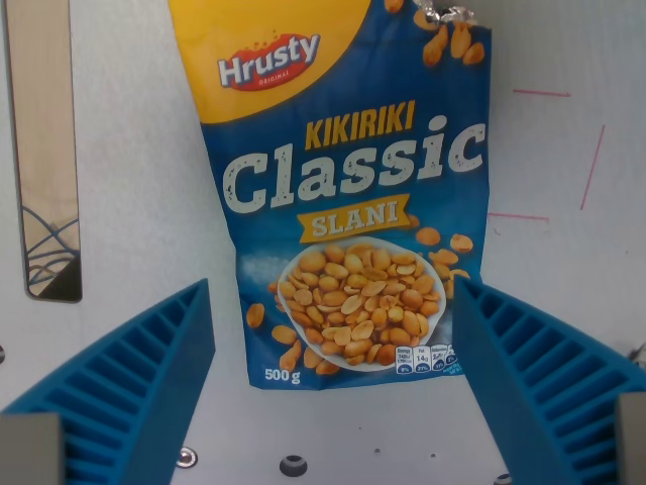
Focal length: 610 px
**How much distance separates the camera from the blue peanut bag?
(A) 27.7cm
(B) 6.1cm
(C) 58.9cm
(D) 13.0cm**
(A) 27.7cm

